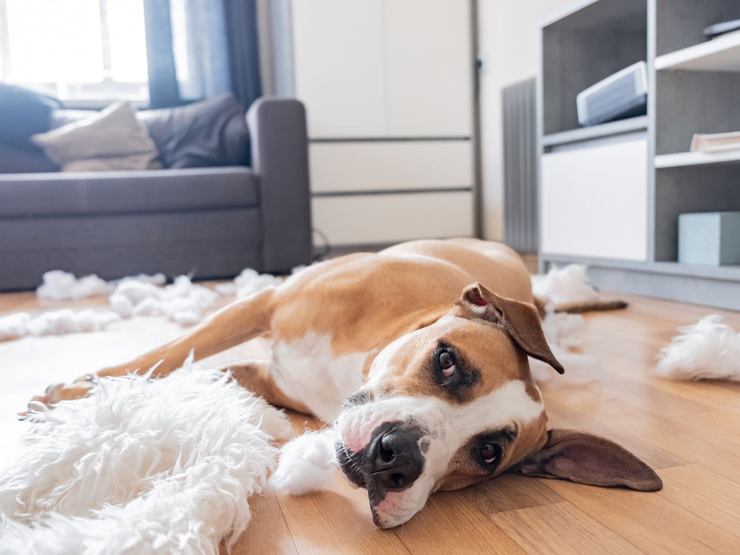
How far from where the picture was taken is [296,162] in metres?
3.92

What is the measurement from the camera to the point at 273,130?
386cm

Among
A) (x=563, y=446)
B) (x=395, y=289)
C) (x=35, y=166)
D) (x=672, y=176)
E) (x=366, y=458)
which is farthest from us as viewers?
(x=35, y=166)

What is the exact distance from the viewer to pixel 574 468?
1045 millimetres

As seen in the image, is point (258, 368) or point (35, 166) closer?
point (258, 368)

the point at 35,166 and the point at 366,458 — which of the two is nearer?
the point at 366,458

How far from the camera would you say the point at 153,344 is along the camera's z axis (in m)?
2.12

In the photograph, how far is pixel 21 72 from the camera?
5.38 metres

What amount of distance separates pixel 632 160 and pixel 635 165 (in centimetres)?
3

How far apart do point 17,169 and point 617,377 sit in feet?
13.1

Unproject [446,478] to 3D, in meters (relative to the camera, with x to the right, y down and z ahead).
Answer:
(0.11, 0.30, 0.95)

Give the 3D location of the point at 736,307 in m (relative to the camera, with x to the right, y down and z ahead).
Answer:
(1.32, 0.11, 2.33)

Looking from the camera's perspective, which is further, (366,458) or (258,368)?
(258,368)

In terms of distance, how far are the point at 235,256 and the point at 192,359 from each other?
265 centimetres

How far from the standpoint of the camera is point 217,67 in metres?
5.32

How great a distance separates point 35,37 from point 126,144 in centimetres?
195

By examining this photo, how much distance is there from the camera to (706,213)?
260cm

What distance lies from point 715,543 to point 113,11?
5847 millimetres

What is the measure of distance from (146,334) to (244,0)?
12.8ft

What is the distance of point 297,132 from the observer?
3.91 m

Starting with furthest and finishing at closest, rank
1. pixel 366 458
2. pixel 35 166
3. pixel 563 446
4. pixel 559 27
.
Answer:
1. pixel 35 166
2. pixel 559 27
3. pixel 563 446
4. pixel 366 458

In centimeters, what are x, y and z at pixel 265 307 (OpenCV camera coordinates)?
(-23, 7, 143)

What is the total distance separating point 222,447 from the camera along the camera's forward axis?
38.9 inches
